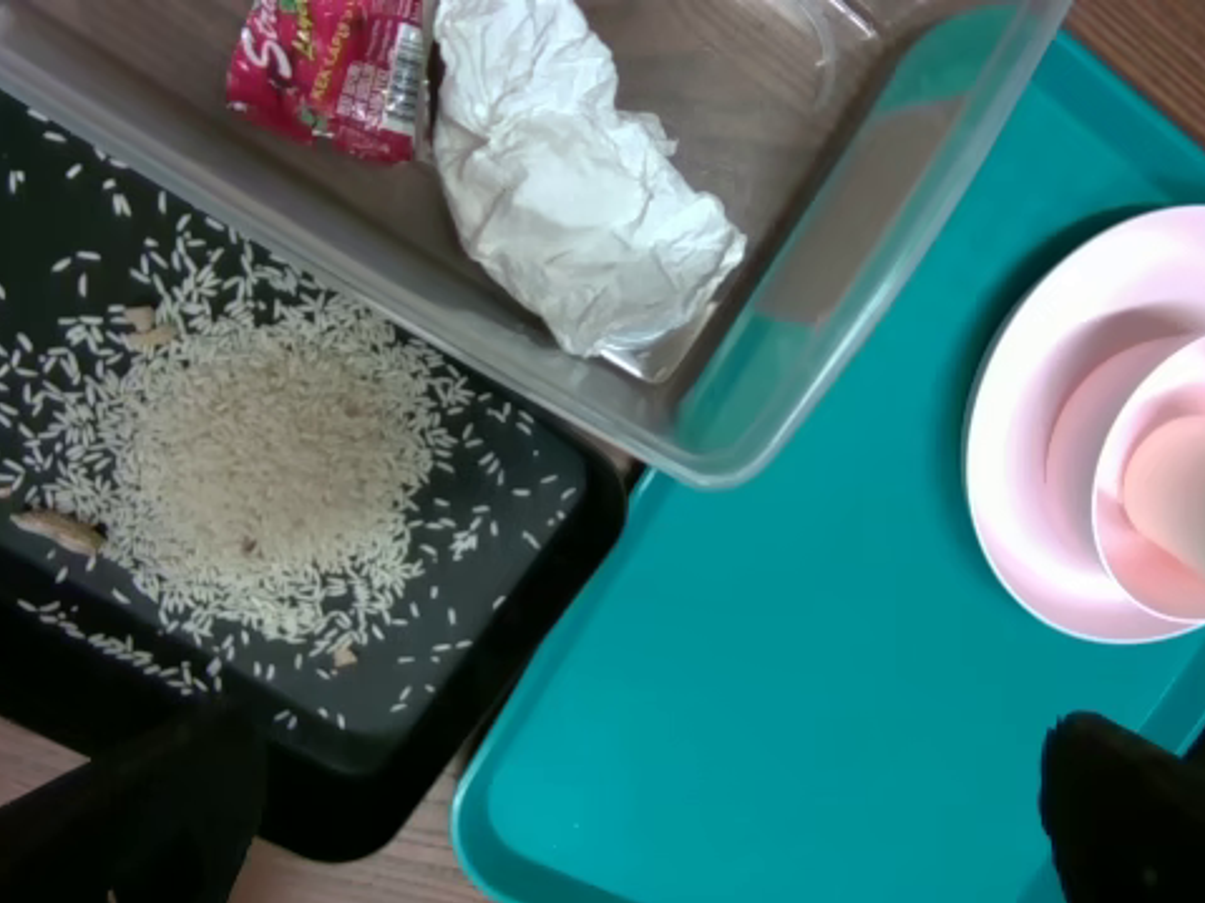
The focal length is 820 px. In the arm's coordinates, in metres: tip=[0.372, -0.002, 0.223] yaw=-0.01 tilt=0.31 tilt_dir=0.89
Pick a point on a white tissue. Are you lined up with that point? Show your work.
White tissue: pixel (612, 247)
Spot straight below the gripper: (541, 418)
Offset right in the image ≈ 0.020 m
Offset up in the image ≈ 0.062 m
Image right, in the arm's axes = (cos(yaw), sin(yaw)) = (cos(-0.01), sin(-0.01)) = (1.000, -0.010)
Image up, in the arm's axes = (-sin(yaw), cos(yaw)) = (0.010, 1.000)
Move = offset right · image right + offset up · image up = 0.020 · (1.000, -0.010) + 0.062 · (0.010, 1.000) = (0.021, 0.062) m
Goal = tip + move = (0.372, -0.002) + (0.021, 0.062) = (0.393, 0.060) m
Distance to move = √(0.021² + 0.062²) = 0.065 m
Lined up (within 0.02 m)? 0.065 ≥ 0.02, so no
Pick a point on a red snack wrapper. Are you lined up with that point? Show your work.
Red snack wrapper: pixel (328, 66)
Spot straight below the gripper: (541, 418)
Offset right in the image ≈ -0.066 m
Offset up in the image ≈ 0.118 m
Image right, in the arm's axes = (cos(yaw), sin(yaw)) = (cos(-0.01), sin(-0.01)) = (1.000, -0.010)
Image up, in the arm's axes = (-sin(yaw), cos(yaw)) = (0.010, 1.000)
Move = offset right · image right + offset up · image up = -0.066 · (1.000, -0.010) + 0.118 · (0.010, 1.000) = (-0.065, 0.119) m
Goal = tip + move = (0.372, -0.002) + (-0.065, 0.119) = (0.307, 0.117) m
Distance to move = √((-0.065)² + 0.119²) = 0.136 m
Lined up (within 0.02 m)? 0.136 ≥ 0.02, so no
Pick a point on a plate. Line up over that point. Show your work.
Plate: pixel (1198, 267)
Spot straight below the gripper: (541, 418)
Offset right in the image ≈ 0.264 m
Offset up in the image ≈ 0.060 m
Image right, in the arm's axes = (cos(yaw), sin(yaw)) = (cos(-0.01), sin(-0.01)) = (1.000, -0.010)
Image up, in the arm's axes = (-sin(yaw), cos(yaw)) = (0.010, 1.000)
Move = offset right · image right + offset up · image up = 0.264 · (1.000, -0.010) + 0.060 · (0.010, 1.000) = (0.265, 0.057) m
Goal = tip + move = (0.372, -0.002) + (0.265, 0.057) = (0.637, 0.055) m
Distance to move = √(0.265² + 0.057²) = 0.271 m
Lined up already (within 0.02 m)? 0.271 ≥ 0.02, so no
